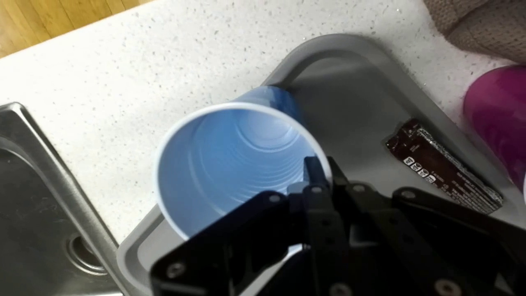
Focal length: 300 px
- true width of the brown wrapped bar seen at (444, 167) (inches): 1.2
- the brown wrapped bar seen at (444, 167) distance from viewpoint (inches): 10.4
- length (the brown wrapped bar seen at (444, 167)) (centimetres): 11.8
